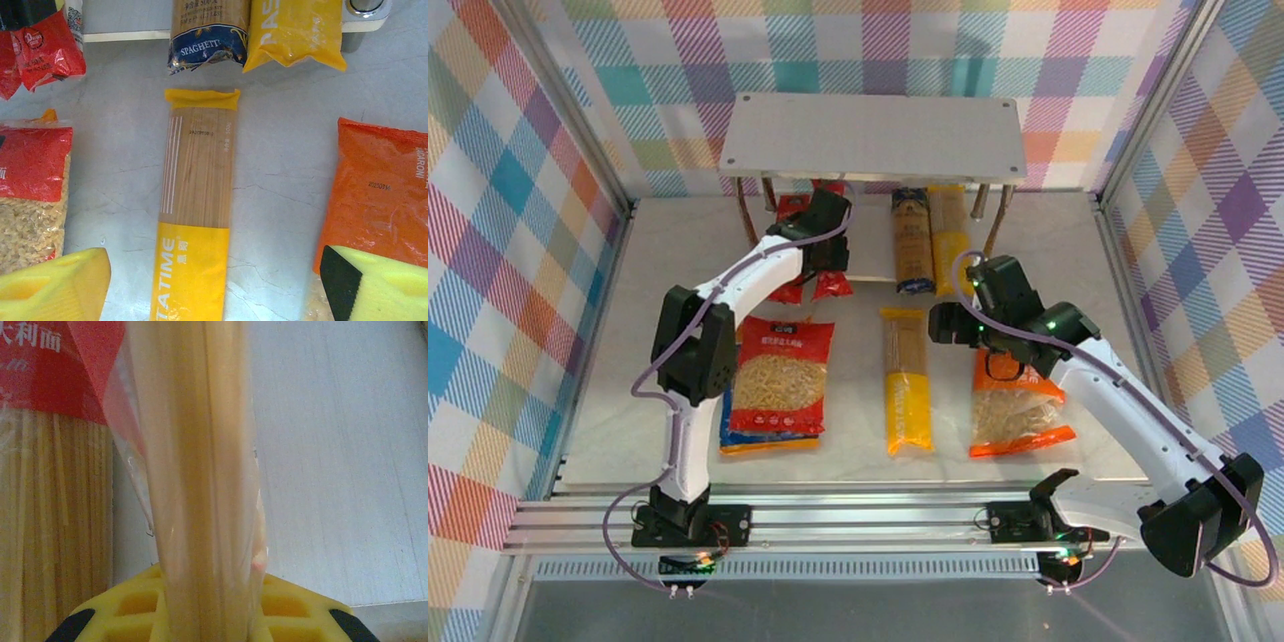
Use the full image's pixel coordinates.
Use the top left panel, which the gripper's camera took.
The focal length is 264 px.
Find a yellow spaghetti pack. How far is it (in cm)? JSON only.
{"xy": [194, 221], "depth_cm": 27.8}
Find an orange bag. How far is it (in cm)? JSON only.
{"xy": [381, 187], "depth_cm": 21.9}
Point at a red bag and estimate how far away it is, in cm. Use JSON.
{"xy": [33, 167], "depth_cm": 29.0}
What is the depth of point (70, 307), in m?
0.069
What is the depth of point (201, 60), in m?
0.235
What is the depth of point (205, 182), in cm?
28.7
